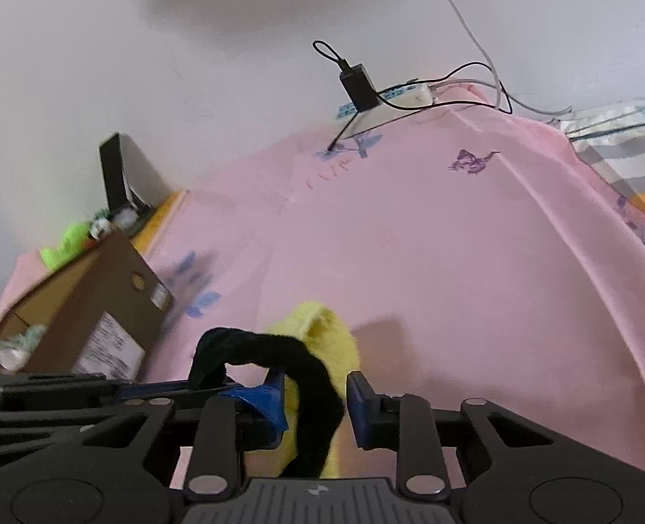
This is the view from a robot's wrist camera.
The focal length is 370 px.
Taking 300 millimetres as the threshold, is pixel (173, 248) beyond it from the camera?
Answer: yes
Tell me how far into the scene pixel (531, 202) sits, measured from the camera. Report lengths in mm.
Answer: about 258 millimetres
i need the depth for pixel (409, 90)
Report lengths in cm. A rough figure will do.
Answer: about 50 centimetres
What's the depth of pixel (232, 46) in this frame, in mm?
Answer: about 567 millimetres
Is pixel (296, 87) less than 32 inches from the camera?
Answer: yes
